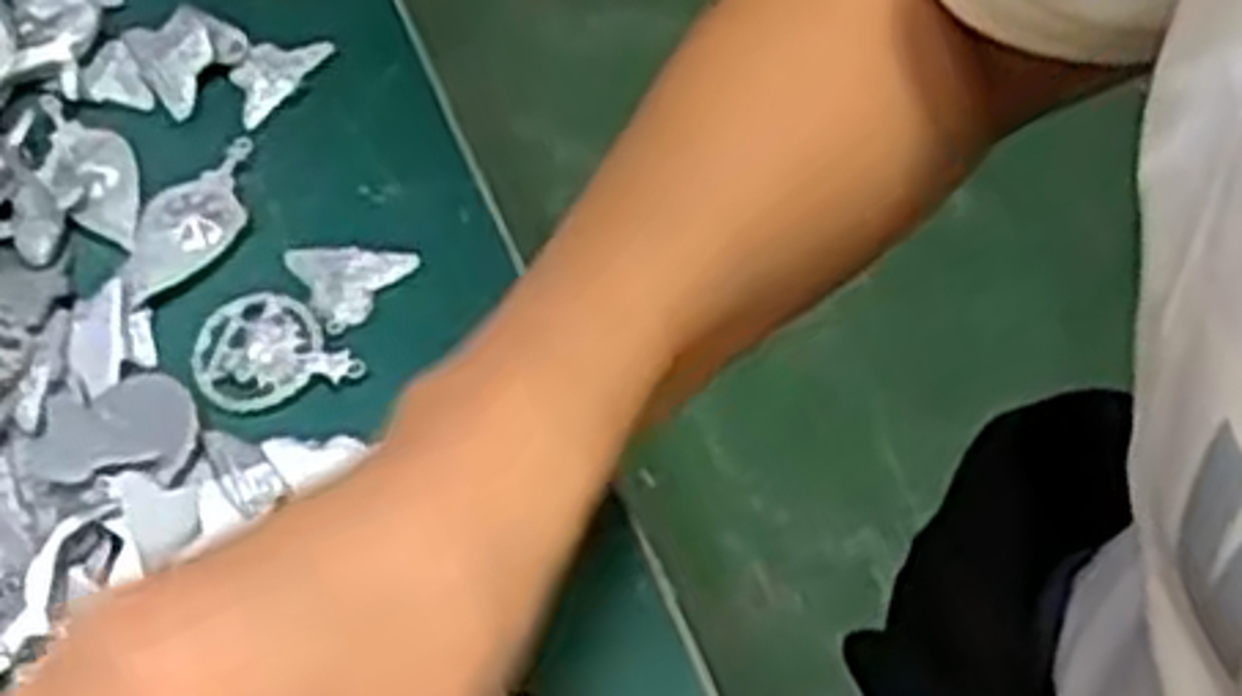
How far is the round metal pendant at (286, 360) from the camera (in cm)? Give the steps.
Endpoints: (192, 380), (325, 329)
True size ≈ 3.8 cm
Size in the image = √((325 − 192)² + (380 − 329)²) = 142 px
Focal length ≈ 1700 px
Depth = focal length × true size ÷ size in the image = 1700 × 3.8 ÷ 142 = 45.5 cm
